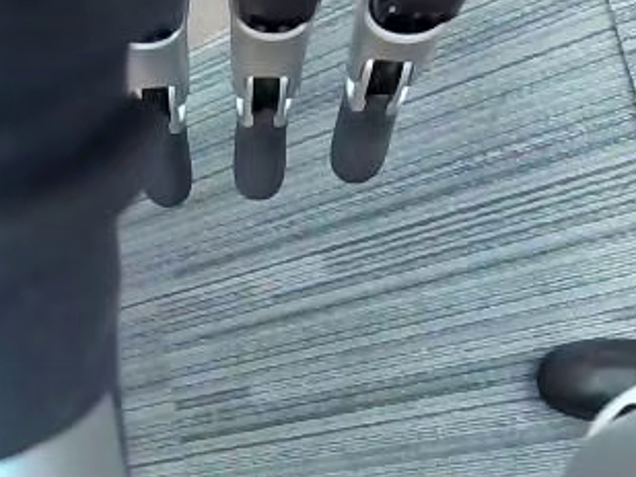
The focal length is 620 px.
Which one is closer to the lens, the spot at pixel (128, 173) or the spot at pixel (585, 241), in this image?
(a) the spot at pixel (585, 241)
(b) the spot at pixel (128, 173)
(b)
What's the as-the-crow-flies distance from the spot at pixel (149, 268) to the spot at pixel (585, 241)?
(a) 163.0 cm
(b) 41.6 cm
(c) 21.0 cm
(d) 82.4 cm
(b)
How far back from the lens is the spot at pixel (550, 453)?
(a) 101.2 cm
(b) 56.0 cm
(b)
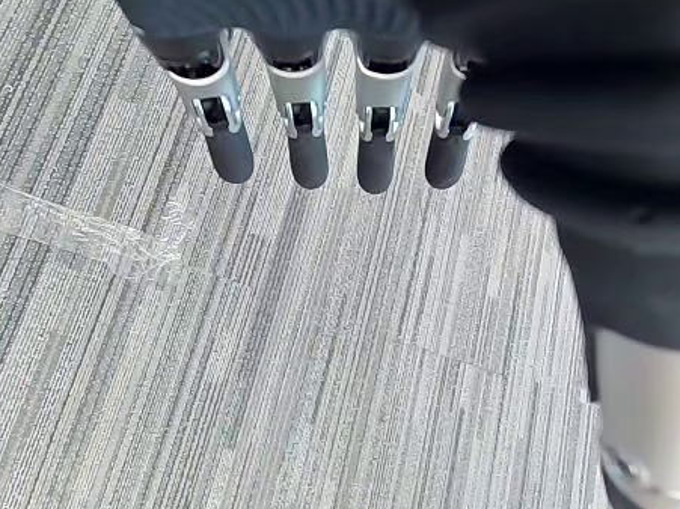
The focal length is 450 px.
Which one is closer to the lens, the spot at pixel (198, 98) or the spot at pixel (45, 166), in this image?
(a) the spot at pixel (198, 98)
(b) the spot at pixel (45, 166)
(a)
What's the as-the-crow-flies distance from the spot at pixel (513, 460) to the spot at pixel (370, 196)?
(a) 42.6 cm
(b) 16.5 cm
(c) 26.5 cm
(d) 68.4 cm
(d)
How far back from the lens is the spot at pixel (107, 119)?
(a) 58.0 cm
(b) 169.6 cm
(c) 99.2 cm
(a)
